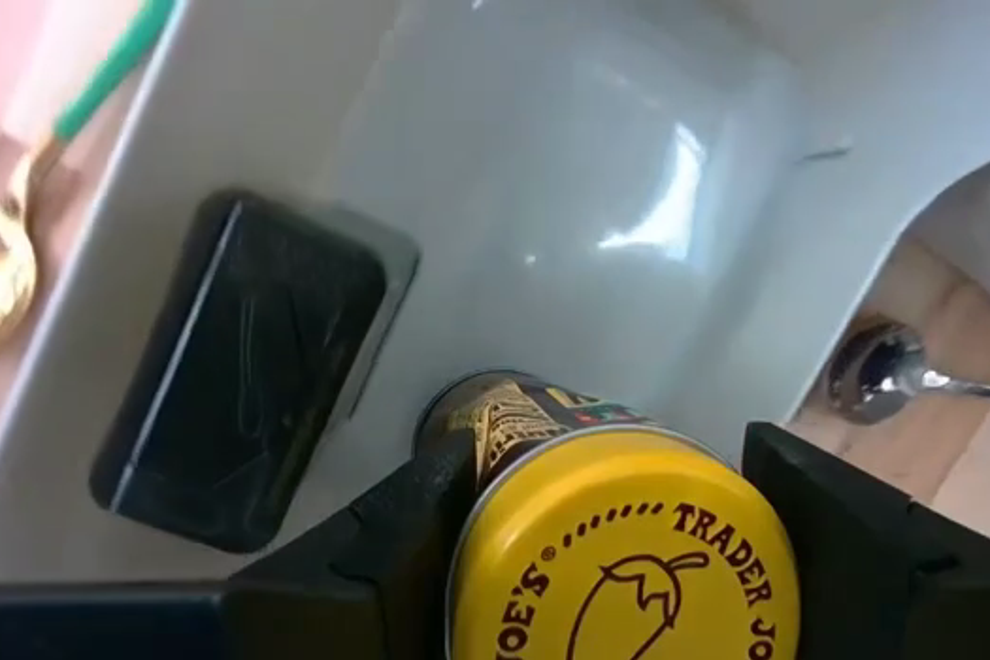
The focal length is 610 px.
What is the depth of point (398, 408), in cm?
18.3
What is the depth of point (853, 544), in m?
0.070
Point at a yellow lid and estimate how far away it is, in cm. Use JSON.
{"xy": [627, 574], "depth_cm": 7.5}
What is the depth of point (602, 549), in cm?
7.3
